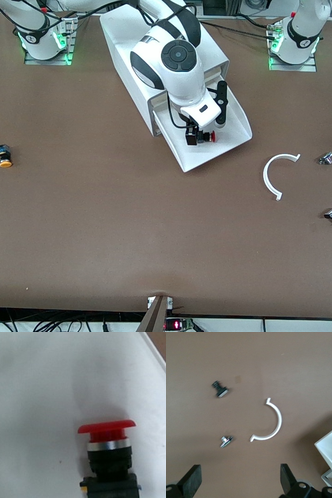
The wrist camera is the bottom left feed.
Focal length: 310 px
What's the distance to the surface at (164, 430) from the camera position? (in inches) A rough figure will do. 9 in
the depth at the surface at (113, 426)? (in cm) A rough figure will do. 22 cm
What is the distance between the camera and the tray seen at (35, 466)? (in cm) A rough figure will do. 24 cm
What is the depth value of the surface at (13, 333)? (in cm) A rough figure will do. 25 cm
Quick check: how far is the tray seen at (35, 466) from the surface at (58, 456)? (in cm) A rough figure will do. 2 cm
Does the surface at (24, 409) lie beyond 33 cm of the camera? no
